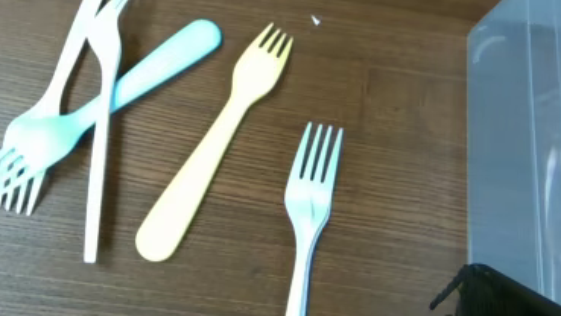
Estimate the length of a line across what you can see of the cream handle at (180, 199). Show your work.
Physical size ≈ 10.2 cm
Edges: (146, 257), (239, 102)
Size in pixels = √((239 - 146)² + (257 - 102)²) = 181 px
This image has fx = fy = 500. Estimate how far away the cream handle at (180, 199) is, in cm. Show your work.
Distance = focal length · physical size / size in pixels = 500 · 10.2 / 181 = 28.2 cm
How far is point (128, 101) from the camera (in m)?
0.285
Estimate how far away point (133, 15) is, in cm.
31.0
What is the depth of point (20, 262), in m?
0.257
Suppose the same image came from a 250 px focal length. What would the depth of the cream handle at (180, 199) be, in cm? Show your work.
Distance = focal length · physical size / size in pixels = 250 · 10.2 / 181 = 14.1 cm
